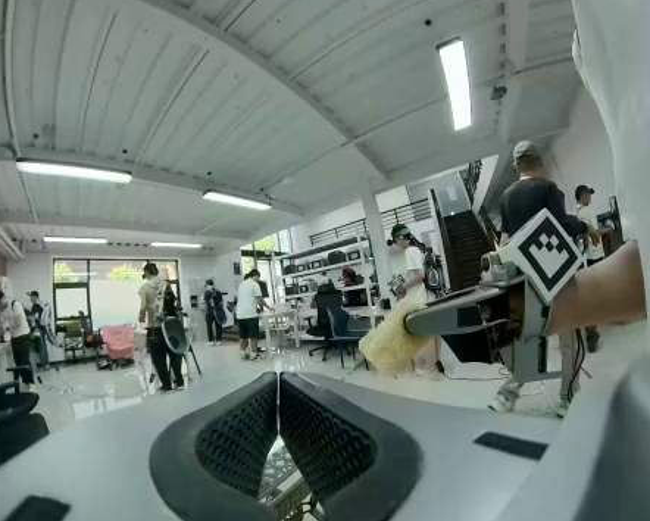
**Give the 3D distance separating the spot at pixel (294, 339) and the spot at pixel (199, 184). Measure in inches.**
136.5 in.

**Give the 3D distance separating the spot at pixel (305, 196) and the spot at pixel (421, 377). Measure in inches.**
136.8 in.

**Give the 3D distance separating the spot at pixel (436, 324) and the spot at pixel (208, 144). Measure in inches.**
110.1 in.

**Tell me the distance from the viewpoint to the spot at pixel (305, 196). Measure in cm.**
419.3 cm.

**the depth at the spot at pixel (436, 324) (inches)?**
8.5 in.

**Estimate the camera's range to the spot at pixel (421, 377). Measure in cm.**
220.5 cm.

